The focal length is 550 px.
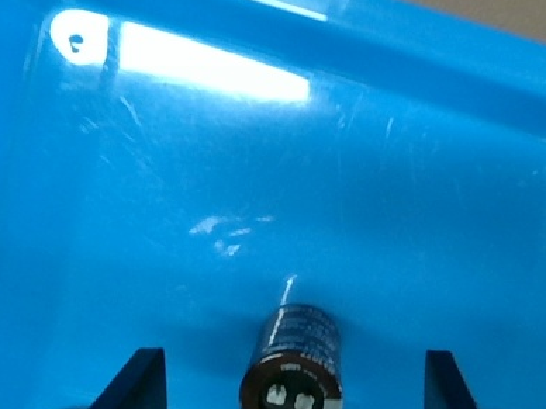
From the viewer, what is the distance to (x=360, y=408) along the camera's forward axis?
0.200m

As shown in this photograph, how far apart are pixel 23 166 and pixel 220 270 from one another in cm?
7.7

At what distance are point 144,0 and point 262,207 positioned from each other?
7.8 cm

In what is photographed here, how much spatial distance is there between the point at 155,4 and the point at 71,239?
0.087m

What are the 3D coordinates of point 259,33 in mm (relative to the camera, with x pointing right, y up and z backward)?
(-4, 56, -177)

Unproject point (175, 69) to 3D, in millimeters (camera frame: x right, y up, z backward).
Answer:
(-33, 46, -189)

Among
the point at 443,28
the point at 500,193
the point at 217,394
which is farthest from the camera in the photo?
the point at 217,394

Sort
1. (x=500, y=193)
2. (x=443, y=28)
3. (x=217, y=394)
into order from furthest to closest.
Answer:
(x=217, y=394), (x=500, y=193), (x=443, y=28)

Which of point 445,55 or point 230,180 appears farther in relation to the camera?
point 230,180

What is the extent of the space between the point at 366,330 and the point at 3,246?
5.22 inches

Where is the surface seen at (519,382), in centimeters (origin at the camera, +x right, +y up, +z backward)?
(9.0, -6.5, -19.3)

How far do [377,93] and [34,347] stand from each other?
15.3 centimetres

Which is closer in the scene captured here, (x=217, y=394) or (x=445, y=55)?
(x=445, y=55)

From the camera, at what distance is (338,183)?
18.9 cm

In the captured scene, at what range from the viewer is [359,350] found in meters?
0.197

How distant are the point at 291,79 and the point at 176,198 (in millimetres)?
58

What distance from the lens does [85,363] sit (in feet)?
0.681

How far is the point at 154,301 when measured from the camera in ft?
0.661

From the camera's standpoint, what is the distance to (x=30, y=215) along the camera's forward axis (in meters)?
0.201

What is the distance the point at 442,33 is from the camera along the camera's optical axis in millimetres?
153

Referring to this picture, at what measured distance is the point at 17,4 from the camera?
180 mm

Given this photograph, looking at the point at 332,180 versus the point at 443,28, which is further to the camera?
the point at 332,180

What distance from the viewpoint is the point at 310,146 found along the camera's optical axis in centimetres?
18.8
